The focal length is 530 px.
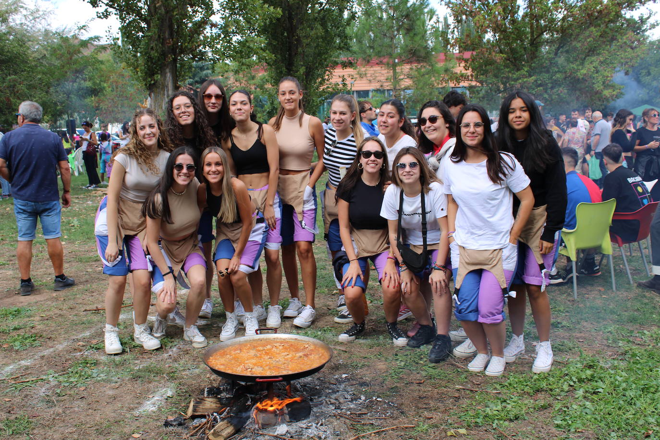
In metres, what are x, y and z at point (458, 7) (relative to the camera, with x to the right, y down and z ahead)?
(5.12, -8.43, 21.08)

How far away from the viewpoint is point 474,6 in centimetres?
2111

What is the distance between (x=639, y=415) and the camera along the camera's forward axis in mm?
3148

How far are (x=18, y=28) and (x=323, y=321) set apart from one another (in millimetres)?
24597

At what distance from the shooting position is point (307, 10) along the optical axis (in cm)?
1797

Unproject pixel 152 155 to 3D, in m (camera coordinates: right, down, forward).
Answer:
(-1.45, -0.53, 4.32)

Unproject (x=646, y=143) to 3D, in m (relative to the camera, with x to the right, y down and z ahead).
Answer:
(5.08, -1.22, 8.52)

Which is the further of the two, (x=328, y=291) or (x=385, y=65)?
(x=385, y=65)

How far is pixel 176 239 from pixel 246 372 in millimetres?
1613

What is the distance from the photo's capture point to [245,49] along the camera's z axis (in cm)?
1498

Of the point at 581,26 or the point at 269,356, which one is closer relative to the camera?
the point at 269,356

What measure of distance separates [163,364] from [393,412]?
1878mm

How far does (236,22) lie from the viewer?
575 inches

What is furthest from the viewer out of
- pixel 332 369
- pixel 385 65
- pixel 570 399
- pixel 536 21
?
pixel 385 65

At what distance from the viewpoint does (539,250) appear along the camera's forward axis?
12.3ft

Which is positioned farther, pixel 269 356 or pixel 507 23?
pixel 507 23

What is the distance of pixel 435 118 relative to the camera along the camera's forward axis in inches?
176

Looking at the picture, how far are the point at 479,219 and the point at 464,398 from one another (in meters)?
1.20

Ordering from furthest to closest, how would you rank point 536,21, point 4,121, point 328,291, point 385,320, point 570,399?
point 536,21
point 4,121
point 328,291
point 385,320
point 570,399

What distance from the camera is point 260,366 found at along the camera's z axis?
3.35 meters

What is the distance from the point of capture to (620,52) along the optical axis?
21.7 meters

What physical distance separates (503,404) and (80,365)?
10.2ft

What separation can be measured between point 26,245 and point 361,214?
157 inches
